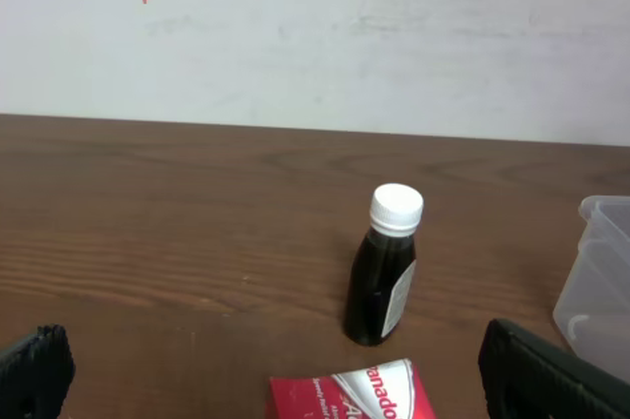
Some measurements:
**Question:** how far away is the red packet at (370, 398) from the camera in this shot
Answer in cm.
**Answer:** 22.9 cm

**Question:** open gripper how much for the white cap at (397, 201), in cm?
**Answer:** 2.8 cm

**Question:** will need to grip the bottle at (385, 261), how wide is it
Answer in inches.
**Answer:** 1.5 in

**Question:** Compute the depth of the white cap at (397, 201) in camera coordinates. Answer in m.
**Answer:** 0.256 m

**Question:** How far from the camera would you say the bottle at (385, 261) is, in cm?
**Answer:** 26.8 cm

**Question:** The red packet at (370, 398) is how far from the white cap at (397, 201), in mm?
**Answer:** 110 mm

